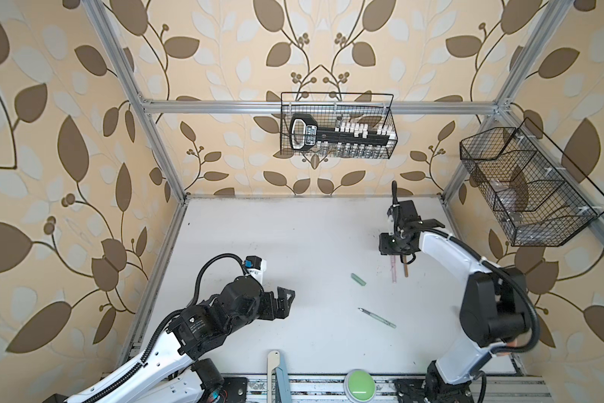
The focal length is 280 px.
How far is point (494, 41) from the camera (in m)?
0.80
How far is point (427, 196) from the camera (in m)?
1.23
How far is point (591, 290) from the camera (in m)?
0.65
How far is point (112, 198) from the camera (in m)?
0.83
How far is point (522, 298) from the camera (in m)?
0.44
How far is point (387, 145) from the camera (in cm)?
86.1
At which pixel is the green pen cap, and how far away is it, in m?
(353, 276), 0.972 m
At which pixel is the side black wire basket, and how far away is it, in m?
(540, 199), 0.736 m
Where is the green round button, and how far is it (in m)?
(360, 386), 0.747 m
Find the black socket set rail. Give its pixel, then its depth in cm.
(305, 133), 84.7 cm
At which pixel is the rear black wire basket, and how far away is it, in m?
(313, 125), 0.827 m
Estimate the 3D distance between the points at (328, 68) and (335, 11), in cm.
14.1
